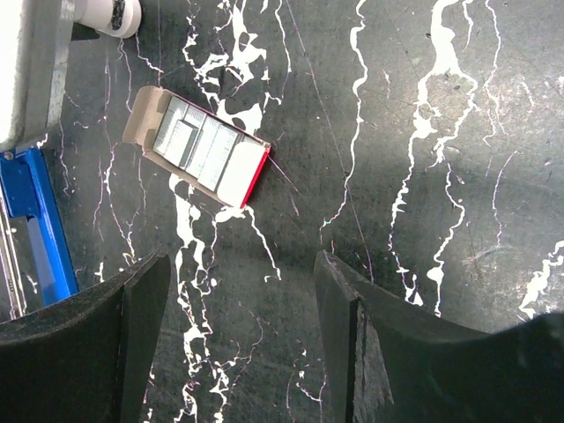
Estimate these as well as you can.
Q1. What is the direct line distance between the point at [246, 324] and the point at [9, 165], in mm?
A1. Around 192 millimetres.

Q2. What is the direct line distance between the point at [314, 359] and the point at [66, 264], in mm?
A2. Around 187 millimetres.

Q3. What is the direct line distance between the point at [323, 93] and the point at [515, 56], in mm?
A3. Around 81 millimetres.

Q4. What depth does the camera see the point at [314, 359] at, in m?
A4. 0.213 metres, roughly.

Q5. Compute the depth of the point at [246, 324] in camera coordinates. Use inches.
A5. 8.9 inches, roughly.

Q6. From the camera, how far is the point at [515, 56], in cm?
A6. Estimated at 16.3 centimetres.

